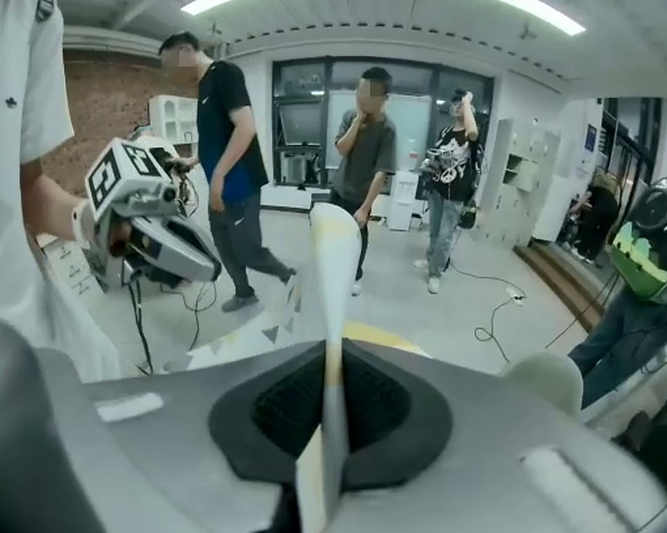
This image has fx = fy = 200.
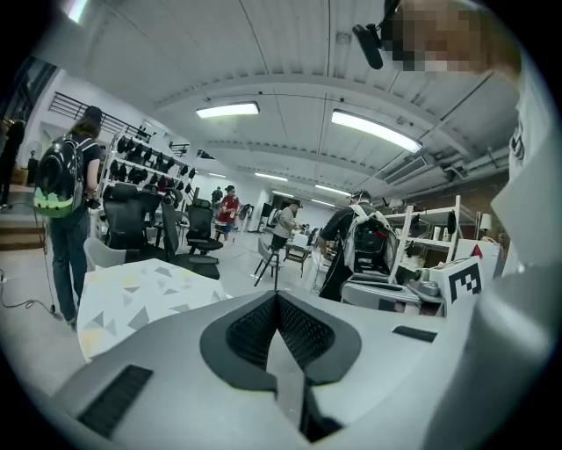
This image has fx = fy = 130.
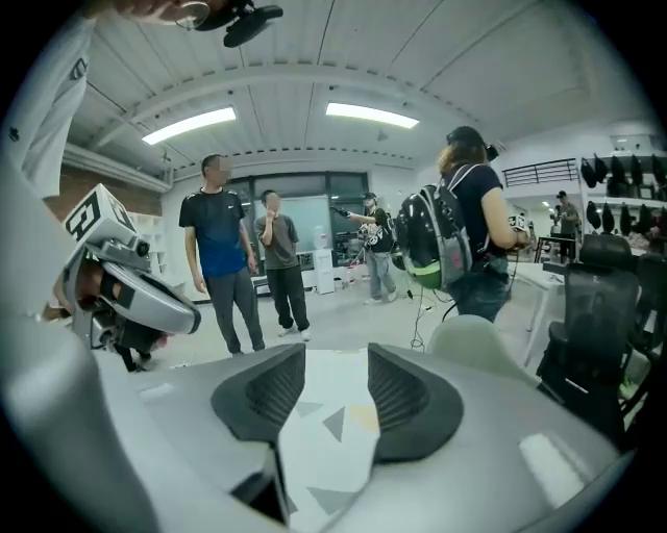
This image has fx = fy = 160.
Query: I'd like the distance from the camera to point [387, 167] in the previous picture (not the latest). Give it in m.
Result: 2.29 metres
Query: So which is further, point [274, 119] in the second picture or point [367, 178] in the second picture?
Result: point [367, 178] in the second picture
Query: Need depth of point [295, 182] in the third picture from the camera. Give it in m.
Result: 3.24 metres
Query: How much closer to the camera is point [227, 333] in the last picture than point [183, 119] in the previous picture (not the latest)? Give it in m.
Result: 1.08 metres
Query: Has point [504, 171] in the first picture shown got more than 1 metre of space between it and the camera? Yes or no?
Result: yes
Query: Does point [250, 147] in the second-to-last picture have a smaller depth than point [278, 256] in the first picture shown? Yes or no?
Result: no
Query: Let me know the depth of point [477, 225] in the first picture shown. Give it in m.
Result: 2.68 metres
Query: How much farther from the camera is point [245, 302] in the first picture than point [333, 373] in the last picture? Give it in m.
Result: 1.14 metres
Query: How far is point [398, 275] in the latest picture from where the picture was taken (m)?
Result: 3.25 metres
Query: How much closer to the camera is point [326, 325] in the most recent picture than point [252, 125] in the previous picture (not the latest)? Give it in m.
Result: 0.43 metres
